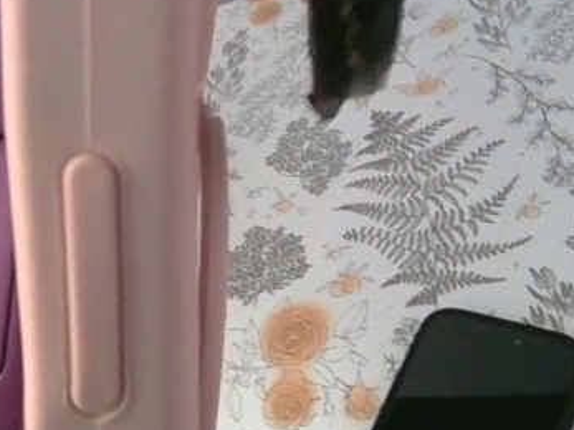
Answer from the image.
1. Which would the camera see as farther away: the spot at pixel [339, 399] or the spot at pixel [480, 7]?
The spot at pixel [480, 7]
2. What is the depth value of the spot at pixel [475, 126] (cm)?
~45.3 cm
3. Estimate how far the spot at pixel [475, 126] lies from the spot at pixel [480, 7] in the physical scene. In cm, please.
~11.1 cm
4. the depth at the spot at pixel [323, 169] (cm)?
~47.5 cm
